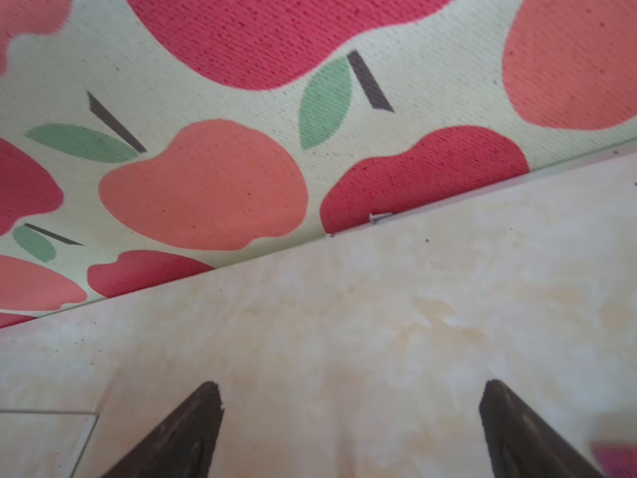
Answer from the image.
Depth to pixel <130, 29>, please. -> 167 millimetres.
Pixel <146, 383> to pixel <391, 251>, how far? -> 266 millimetres.
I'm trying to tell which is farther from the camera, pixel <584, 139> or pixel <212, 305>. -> Pixel <212, 305>.
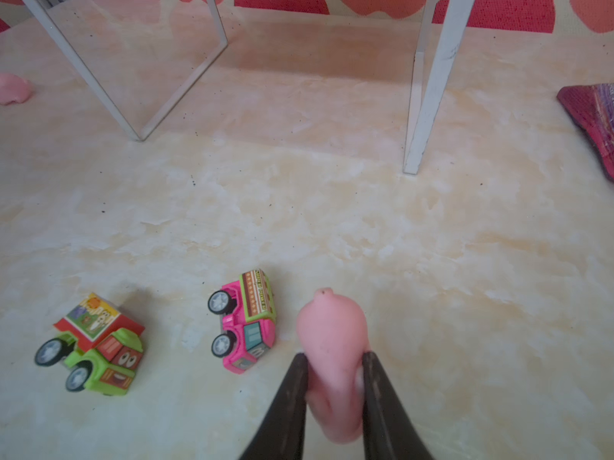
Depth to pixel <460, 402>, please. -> 141 millimetres.
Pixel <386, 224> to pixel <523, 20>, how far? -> 399 millimetres.
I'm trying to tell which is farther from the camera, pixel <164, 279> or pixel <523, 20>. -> Pixel <523, 20>.
